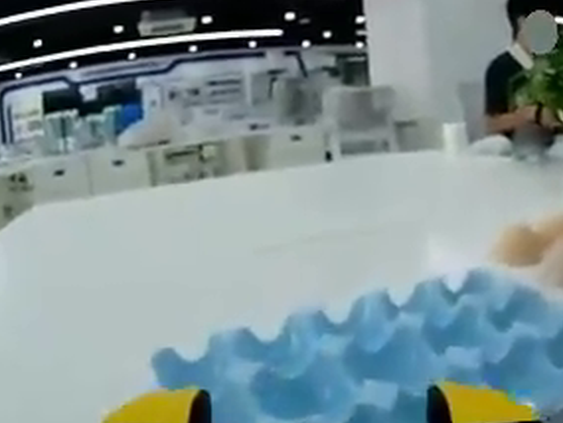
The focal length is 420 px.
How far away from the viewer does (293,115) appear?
3.612 m

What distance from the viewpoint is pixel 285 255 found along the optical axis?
1.521 feet

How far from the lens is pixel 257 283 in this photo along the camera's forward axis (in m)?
0.398

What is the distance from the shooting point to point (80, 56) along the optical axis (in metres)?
5.538

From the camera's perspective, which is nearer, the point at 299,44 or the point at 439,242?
the point at 439,242

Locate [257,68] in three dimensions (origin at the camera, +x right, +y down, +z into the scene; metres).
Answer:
(-0.360, -2.063, 5.817)

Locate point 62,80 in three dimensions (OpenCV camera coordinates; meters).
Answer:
(-3.405, -1.964, 5.595)

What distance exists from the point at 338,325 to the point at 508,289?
0.120m

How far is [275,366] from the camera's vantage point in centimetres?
22.3

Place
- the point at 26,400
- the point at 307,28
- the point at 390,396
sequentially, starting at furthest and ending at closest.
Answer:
the point at 307,28
the point at 26,400
the point at 390,396

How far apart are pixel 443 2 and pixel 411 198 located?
322.6cm

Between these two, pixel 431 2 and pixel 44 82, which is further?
pixel 44 82

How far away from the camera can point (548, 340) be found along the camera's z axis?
0.619ft

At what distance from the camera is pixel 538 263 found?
0.892 ft

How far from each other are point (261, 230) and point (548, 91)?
2.197ft

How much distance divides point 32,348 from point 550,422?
1.200 ft

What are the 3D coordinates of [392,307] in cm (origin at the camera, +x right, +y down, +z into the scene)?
(7.1, 6.2, 26.0)

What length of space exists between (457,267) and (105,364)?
11.07 inches

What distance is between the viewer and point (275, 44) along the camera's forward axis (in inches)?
225.33

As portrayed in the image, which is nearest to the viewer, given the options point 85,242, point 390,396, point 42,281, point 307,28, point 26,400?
point 390,396

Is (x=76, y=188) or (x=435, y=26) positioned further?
(x=435, y=26)

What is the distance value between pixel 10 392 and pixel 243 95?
5964 mm

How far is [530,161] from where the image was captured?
881 millimetres
